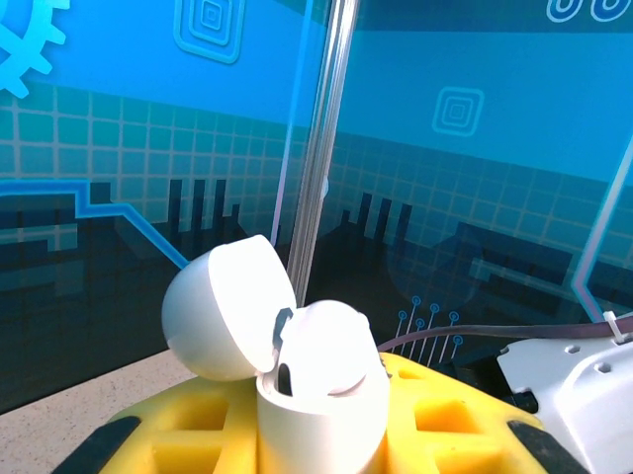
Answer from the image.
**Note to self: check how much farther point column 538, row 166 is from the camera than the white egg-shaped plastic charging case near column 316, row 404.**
52.5 cm.

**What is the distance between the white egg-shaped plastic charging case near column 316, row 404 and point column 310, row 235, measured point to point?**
Roughly 78.6 cm in a straight line.

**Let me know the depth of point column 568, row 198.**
56.1 cm.

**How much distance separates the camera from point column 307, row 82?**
It's roughly 73.8 cm from the lens.

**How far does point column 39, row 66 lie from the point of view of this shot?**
Roughly 41.1 cm.

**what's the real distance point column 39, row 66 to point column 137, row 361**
They're about 43.8 cm apart.

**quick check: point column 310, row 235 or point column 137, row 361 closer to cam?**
Point column 137, row 361 is nearer the lens.

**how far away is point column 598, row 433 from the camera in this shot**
It's roughly 17.0 cm from the lens.

